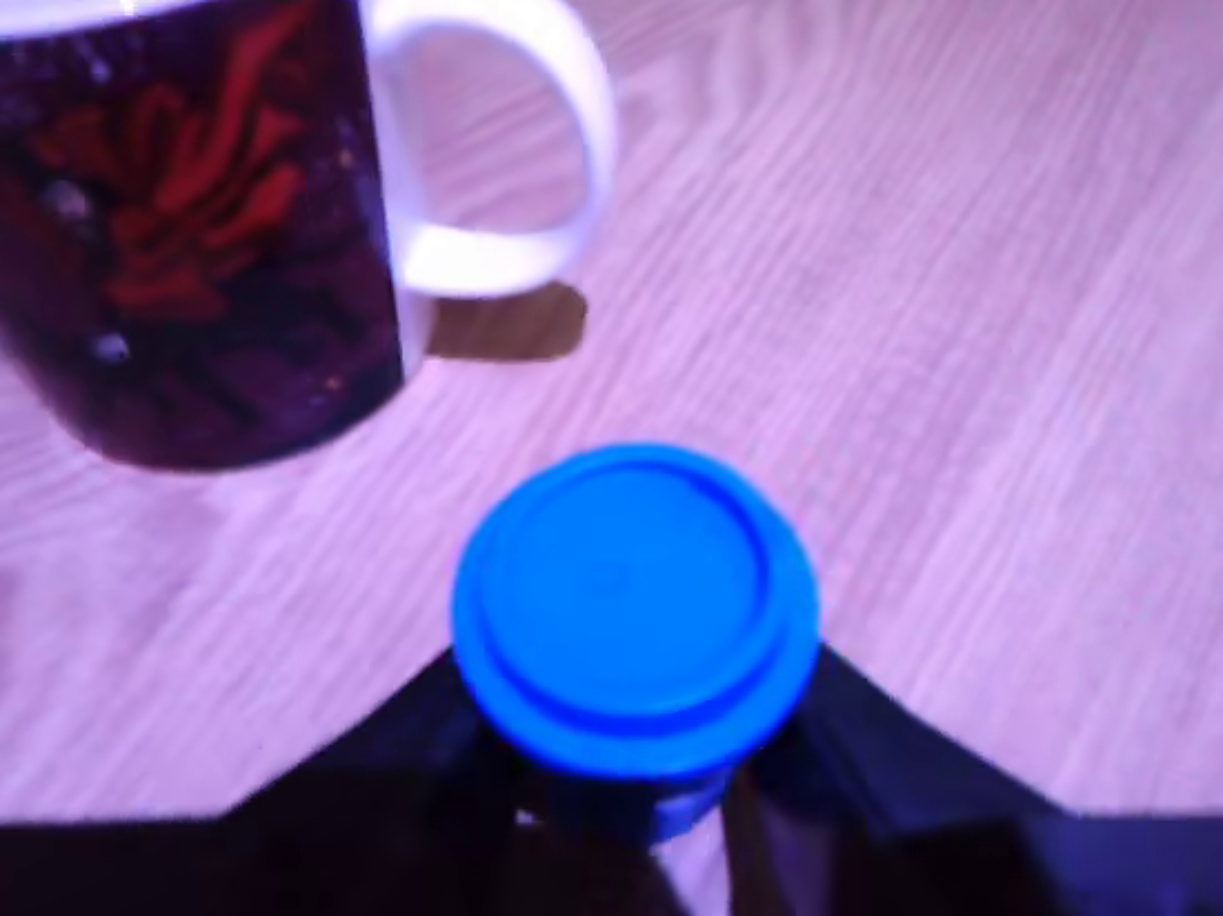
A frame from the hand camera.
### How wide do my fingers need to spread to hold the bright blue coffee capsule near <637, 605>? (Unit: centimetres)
around 3.2 centimetres

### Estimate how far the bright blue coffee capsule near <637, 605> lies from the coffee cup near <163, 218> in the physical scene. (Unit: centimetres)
around 7.9 centimetres

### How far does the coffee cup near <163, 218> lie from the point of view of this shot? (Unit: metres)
around 0.124 metres

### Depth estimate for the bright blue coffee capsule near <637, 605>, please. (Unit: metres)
around 0.086 metres

